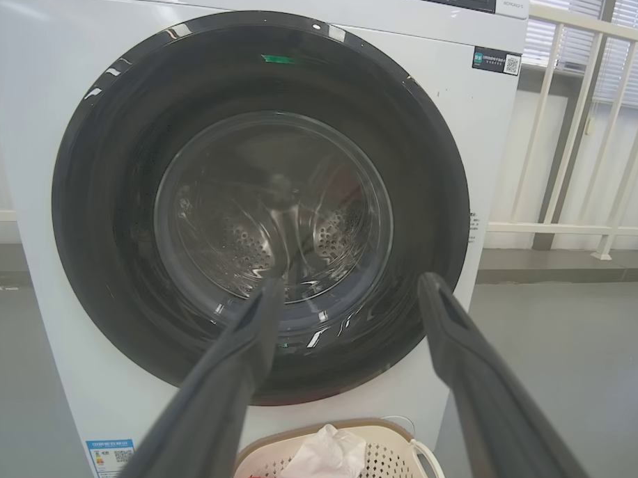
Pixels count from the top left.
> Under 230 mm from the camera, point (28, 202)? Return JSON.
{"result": false}
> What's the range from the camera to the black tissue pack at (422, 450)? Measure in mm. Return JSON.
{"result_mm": null}
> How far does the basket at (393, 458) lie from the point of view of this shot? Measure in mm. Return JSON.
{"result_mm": 549}
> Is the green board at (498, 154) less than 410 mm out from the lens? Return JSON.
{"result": null}
